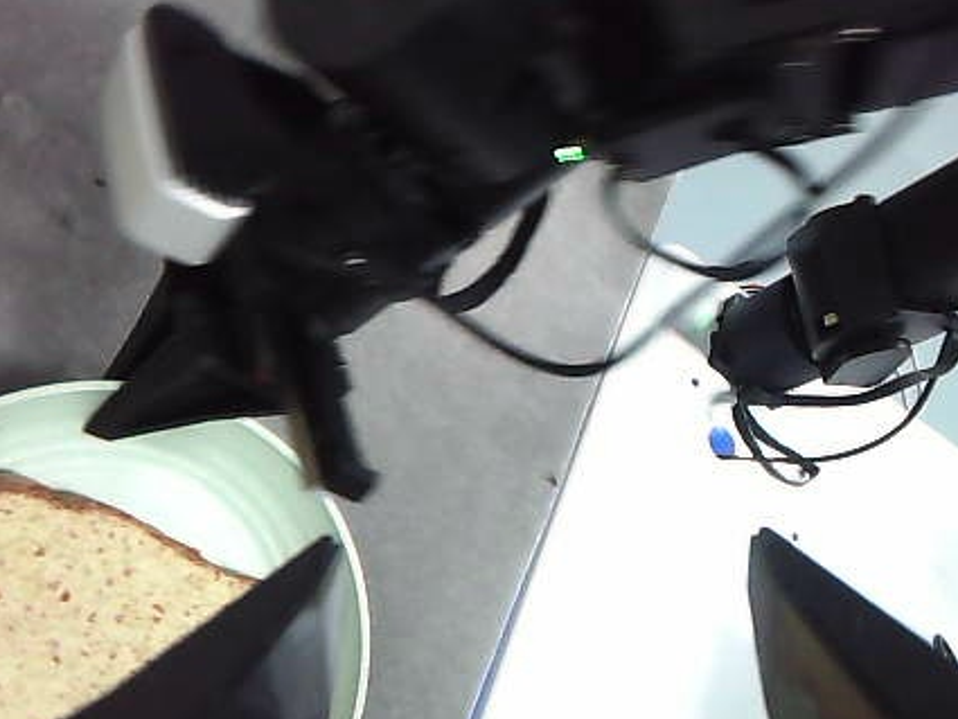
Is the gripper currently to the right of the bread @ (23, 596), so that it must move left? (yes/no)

Yes.

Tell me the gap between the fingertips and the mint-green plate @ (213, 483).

329 millimeters.

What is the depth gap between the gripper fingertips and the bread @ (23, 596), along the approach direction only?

195 millimeters.

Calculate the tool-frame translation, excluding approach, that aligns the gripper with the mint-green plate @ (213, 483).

Left by 138 millimeters, down by 141 millimeters.

